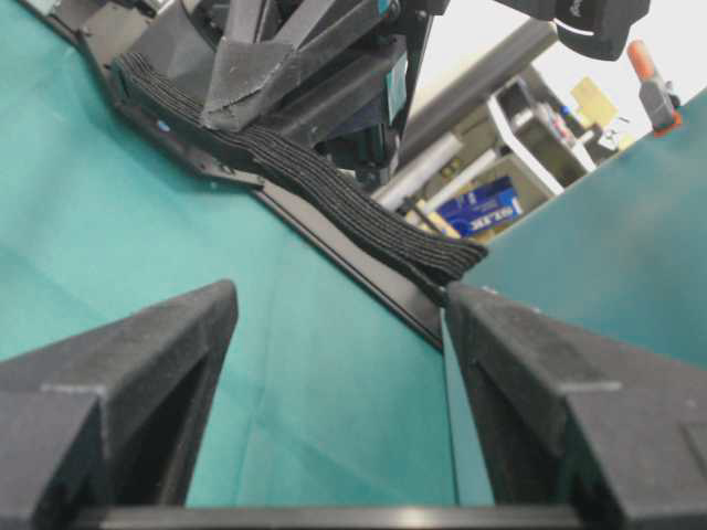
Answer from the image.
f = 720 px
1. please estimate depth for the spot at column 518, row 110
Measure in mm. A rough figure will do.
Approximately 2495 millimetres.
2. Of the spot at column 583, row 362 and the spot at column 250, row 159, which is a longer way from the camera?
I'd go with the spot at column 250, row 159.
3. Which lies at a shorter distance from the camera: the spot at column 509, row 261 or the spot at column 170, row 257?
Pretty sure it's the spot at column 170, row 257.
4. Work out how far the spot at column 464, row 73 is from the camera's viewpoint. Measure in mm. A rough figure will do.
2675 millimetres from the camera.
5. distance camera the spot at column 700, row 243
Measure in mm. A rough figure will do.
It's roughly 641 millimetres from the lens.
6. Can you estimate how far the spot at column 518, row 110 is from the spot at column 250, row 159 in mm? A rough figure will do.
Around 2436 millimetres.
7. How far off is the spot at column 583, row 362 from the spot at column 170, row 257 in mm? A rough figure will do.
Close to 465 millimetres.
